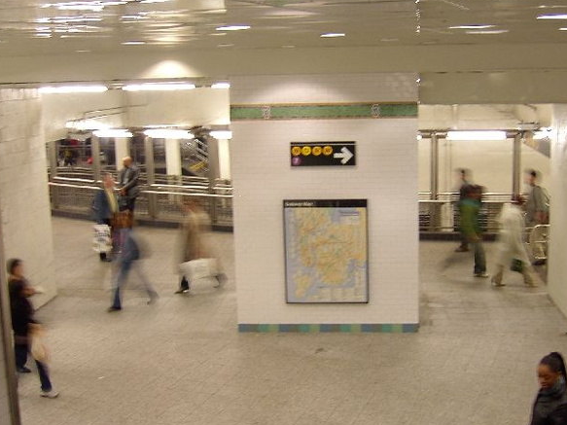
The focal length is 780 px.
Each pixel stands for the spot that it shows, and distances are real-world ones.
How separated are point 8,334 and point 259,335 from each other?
5463 millimetres

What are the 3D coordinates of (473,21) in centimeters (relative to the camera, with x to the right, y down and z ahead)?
(148, -149, 602)

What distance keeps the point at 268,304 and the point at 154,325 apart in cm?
159

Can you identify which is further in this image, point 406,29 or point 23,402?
point 23,402

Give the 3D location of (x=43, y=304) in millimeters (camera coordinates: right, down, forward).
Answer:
(-3494, 1344, 11537)

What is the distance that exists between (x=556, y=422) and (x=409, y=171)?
4.92 m

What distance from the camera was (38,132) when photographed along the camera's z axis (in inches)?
463

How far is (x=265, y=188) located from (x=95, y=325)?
9.74ft

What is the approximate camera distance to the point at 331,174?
9.64m

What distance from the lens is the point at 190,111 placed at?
57.0 feet

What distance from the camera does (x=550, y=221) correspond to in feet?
36.1

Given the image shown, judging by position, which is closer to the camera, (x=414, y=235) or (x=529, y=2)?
(x=529, y=2)

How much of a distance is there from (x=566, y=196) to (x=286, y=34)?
4942 mm

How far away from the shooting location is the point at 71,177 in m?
20.5

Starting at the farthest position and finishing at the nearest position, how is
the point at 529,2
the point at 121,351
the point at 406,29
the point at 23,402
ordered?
1. the point at 121,351
2. the point at 23,402
3. the point at 406,29
4. the point at 529,2

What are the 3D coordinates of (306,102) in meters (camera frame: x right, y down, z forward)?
(0.29, -1.34, 9.49)

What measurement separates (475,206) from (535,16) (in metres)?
7.06

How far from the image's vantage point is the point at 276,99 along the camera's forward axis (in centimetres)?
953

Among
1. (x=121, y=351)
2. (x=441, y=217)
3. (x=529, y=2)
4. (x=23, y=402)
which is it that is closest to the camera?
(x=529, y=2)

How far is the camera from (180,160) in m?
18.9

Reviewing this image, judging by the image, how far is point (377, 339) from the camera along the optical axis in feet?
31.5

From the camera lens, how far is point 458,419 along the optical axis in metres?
7.24

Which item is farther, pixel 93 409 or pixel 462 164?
pixel 462 164
